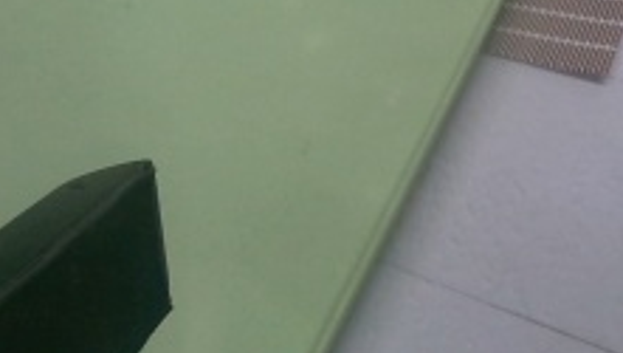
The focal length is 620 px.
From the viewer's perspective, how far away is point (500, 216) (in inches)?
7.51

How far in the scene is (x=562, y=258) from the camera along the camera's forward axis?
178mm

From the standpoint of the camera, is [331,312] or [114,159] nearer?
[331,312]

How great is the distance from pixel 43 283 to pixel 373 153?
0.507 ft

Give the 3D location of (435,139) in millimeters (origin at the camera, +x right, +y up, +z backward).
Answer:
(42, 12, -203)

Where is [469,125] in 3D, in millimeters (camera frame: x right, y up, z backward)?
(56, 18, -210)

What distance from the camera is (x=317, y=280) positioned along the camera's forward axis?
19.7cm

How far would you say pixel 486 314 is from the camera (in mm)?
178

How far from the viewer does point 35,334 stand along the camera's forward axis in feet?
0.221

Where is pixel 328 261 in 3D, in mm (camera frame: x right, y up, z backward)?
(6, -27, -199)

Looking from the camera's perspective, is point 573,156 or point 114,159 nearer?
point 573,156

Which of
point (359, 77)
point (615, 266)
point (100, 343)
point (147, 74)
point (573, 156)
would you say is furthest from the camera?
point (147, 74)

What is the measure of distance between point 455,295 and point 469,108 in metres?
0.068

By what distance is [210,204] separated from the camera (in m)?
0.224

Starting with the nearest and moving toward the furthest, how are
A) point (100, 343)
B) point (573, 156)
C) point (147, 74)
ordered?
point (100, 343) → point (573, 156) → point (147, 74)

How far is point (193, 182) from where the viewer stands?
0.231 metres

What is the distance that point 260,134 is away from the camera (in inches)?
9.18

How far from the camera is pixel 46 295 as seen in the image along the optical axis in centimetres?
6.9

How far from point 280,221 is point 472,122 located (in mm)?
74

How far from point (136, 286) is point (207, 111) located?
166 mm

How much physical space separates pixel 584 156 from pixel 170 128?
154mm

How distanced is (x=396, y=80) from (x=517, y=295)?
9.1 centimetres

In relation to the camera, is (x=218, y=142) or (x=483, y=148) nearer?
(x=483, y=148)
